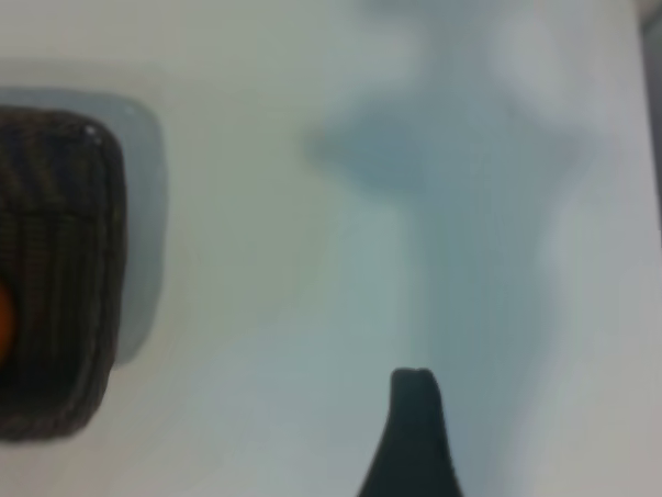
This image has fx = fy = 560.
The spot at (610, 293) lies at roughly 42.3 centimetres from the camera.
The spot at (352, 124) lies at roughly 44.6 centimetres from the camera.
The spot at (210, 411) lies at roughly 39.9 centimetres from the camera.
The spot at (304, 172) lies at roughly 43.6 centimetres from the camera.
